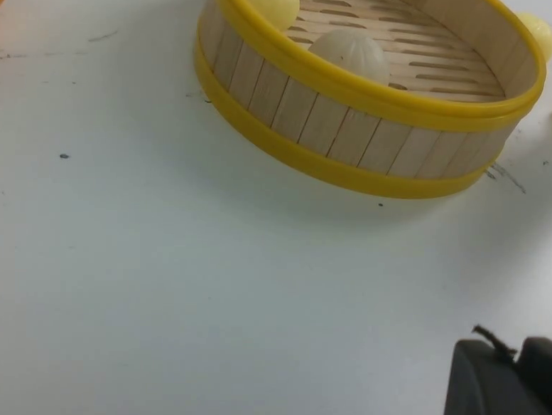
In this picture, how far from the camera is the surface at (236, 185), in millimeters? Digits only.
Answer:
352
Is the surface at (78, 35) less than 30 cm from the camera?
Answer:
nope
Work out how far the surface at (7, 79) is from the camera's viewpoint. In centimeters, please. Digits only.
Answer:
35.6
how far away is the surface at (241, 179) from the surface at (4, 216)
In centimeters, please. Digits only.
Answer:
12.6
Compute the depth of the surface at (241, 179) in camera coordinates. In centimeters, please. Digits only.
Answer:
35.7
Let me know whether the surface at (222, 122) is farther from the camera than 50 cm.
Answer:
nope
